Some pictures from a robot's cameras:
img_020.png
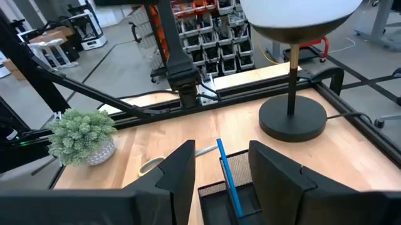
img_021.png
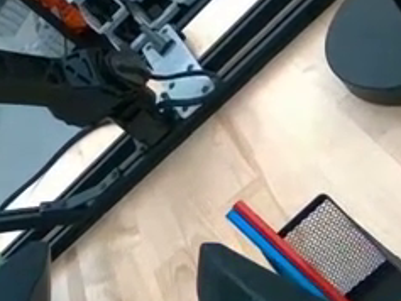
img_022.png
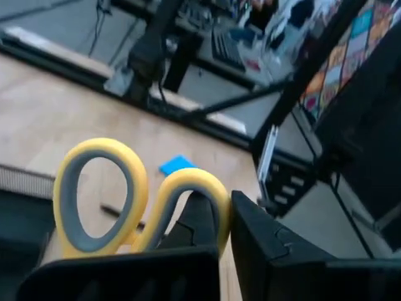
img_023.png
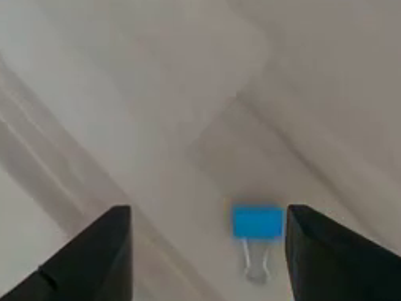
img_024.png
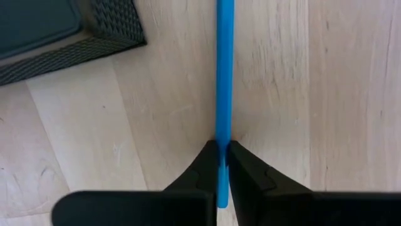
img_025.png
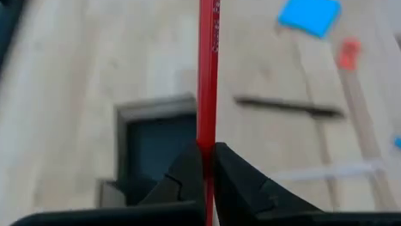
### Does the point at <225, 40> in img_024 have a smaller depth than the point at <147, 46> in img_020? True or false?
True.

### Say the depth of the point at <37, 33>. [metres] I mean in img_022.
2.59 m.

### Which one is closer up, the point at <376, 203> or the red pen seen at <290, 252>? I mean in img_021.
The red pen seen at <290, 252>.

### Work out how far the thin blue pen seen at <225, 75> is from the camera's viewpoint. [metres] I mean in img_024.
0.09 m.

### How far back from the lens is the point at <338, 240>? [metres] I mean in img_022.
2.10 m.

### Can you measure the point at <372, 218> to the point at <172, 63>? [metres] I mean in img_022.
2.42 m.

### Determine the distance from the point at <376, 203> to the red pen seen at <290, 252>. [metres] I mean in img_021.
0.12 m.

